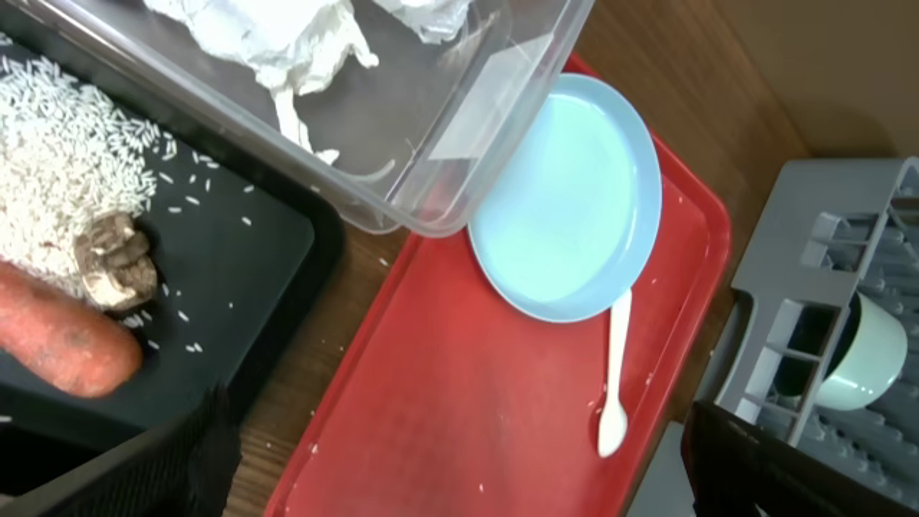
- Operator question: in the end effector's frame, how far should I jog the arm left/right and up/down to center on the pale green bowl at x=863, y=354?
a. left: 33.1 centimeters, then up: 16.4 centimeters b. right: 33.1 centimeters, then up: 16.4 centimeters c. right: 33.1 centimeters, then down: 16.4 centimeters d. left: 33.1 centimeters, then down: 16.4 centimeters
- c
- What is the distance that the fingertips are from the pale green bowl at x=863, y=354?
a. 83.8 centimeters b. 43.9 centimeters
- b
